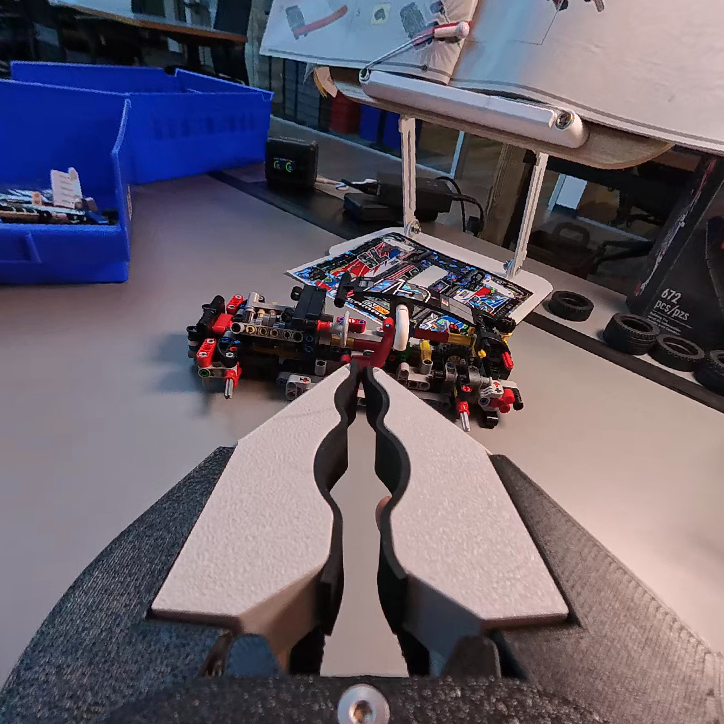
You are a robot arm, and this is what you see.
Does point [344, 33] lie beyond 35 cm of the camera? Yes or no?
yes
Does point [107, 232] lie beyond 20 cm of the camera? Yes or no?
yes
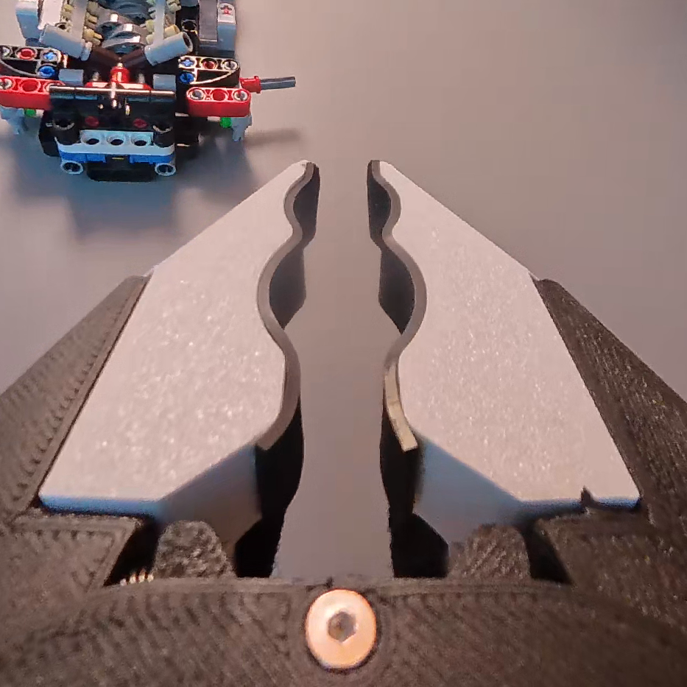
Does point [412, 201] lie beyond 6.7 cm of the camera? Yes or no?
yes
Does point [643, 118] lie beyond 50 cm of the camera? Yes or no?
no
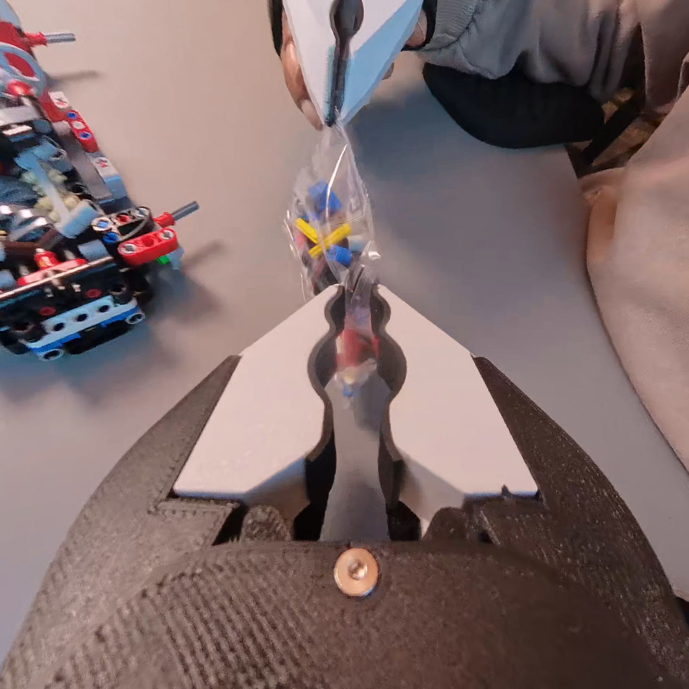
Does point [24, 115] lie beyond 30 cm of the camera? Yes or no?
no
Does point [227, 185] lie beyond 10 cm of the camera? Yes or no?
yes
